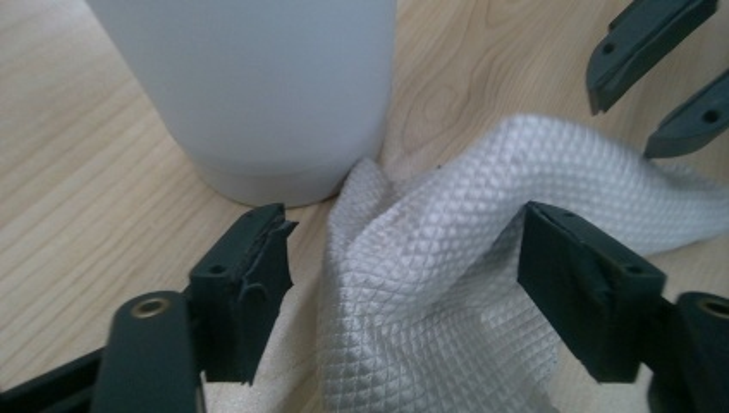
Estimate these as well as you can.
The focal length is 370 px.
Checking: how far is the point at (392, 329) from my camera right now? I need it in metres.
Its depth is about 0.078 metres.
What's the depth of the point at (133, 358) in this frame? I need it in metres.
0.052 metres from the camera.
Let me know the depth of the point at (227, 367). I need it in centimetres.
6.6 centimetres, roughly.
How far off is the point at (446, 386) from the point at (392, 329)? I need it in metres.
Roughly 0.015 metres.
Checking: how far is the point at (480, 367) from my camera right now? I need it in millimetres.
About 83 millimetres from the camera.
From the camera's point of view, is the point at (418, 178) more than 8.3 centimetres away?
yes
